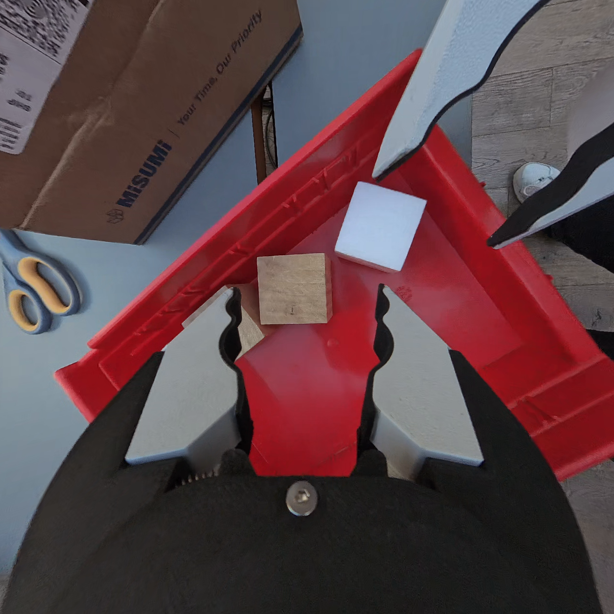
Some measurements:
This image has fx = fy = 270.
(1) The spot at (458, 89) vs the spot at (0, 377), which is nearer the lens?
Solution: The spot at (458, 89) is the nearer one.
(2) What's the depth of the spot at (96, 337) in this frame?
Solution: 17.0 cm, roughly.
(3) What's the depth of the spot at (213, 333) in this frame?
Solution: Roughly 9.9 cm.
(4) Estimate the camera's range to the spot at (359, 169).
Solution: The depth is 18.4 cm.
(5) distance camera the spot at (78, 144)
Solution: 15.9 cm, roughly.
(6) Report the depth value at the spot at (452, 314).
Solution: 22.7 cm.
